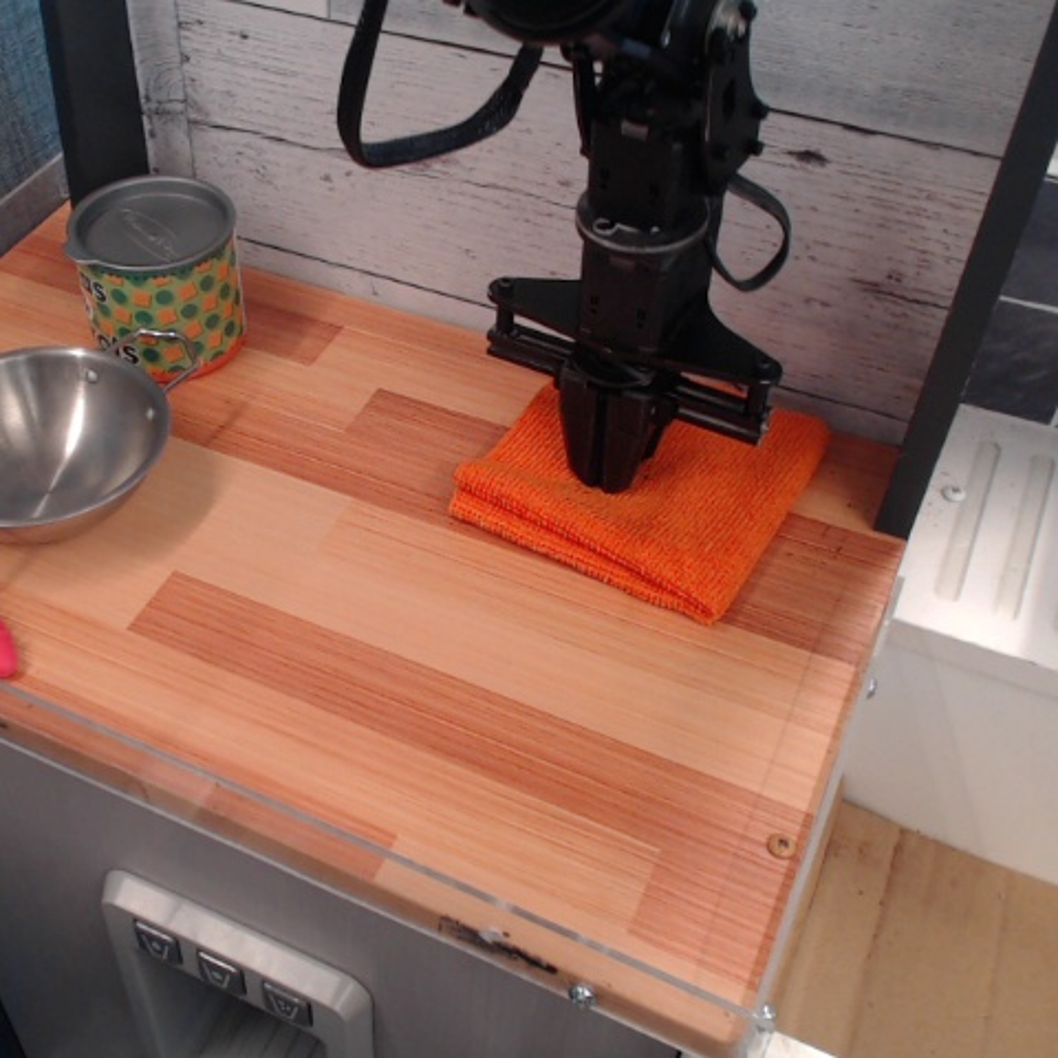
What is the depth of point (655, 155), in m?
0.39
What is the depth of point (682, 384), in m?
0.45
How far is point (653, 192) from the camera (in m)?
0.40
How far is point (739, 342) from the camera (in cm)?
43.8
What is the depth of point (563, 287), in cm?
46.4
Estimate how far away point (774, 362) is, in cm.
43.1
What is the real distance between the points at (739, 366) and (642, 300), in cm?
3.9
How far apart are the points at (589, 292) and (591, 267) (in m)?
0.01
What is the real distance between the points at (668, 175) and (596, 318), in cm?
6.3
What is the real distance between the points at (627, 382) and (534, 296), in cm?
4.3
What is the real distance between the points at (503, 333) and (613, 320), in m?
0.05
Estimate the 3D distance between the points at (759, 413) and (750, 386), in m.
0.01
